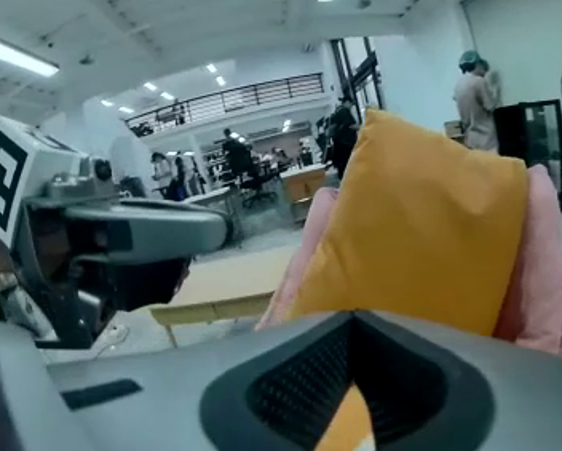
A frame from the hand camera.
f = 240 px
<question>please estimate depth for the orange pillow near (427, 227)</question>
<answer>0.34 metres.</answer>
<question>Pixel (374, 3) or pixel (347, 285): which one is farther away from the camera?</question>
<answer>Pixel (374, 3).</answer>
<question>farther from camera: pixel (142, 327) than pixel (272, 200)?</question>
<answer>No.</answer>
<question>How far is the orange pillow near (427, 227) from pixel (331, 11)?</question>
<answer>3.67 metres.</answer>
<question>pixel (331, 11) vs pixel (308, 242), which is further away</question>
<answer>Pixel (331, 11).</answer>
